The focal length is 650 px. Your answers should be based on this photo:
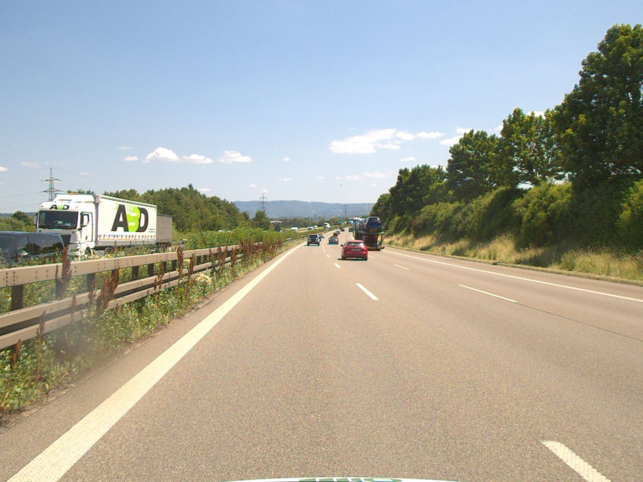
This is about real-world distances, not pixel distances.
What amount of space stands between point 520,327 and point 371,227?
65924 mm

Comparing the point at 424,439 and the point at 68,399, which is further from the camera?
the point at 68,399

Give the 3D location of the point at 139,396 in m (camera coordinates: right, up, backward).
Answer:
(-1.79, -1.46, -6.37)

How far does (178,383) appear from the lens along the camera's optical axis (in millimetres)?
6940

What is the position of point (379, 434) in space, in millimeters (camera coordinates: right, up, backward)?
(471, -1487, -5260)

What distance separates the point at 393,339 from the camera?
10146mm

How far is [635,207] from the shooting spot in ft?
118

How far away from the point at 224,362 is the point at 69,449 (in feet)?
11.4

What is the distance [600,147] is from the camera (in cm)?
4373

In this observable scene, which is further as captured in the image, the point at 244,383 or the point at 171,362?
the point at 171,362

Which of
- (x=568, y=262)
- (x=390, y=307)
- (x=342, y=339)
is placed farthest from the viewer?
(x=568, y=262)

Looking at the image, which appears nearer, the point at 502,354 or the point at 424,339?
the point at 502,354

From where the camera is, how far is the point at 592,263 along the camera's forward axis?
114 feet

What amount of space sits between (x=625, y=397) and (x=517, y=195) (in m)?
60.0

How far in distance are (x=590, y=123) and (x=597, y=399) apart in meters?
39.5

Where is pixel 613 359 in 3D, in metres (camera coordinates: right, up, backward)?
(3.92, -1.52, -8.78)

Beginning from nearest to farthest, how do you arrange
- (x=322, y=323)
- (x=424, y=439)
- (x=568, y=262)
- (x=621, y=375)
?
1. (x=424, y=439)
2. (x=621, y=375)
3. (x=322, y=323)
4. (x=568, y=262)

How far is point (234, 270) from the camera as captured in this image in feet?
78.8

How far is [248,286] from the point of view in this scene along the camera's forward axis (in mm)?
20777

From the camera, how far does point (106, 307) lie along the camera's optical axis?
320 inches

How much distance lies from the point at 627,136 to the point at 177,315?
3623 cm

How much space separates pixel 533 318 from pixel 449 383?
6921 millimetres

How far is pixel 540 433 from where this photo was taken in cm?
541
